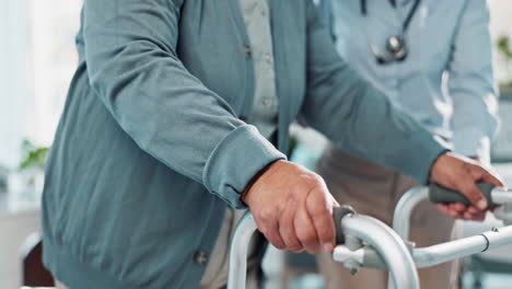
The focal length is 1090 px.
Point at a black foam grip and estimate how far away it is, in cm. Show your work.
Location: (458, 197)
Opposite edges: (429, 195), (491, 196)
Size in the image = sqrt((491 - 429)^2 + (196 - 195)^2) = 62 px
True size ≈ 10.0 cm
Depth = focal length * true size / size in the image = 1090 * 10.0 / 62 = 175.8 cm
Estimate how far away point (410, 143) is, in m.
1.845
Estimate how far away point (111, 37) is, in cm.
148.0
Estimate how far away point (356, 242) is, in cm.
128.4
